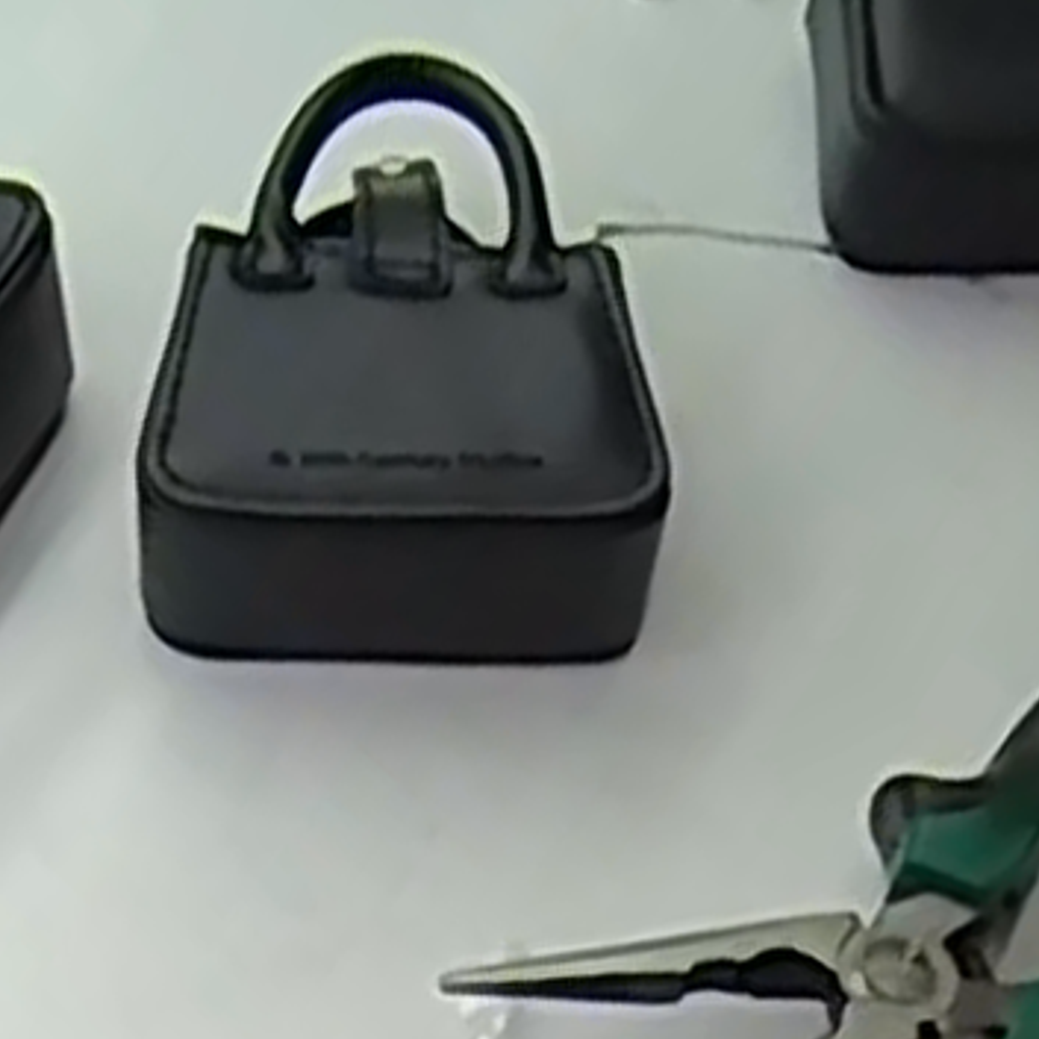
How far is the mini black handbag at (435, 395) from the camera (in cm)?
36.1
